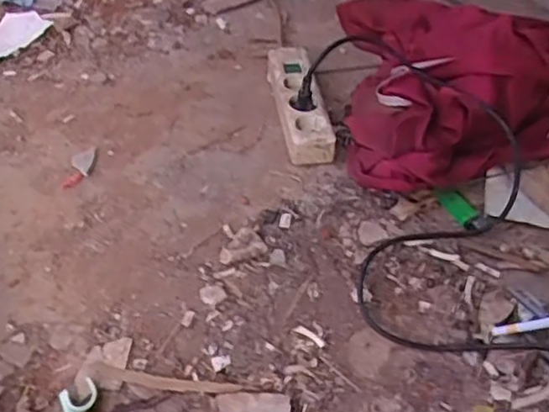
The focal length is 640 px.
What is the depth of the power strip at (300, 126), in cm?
86.7
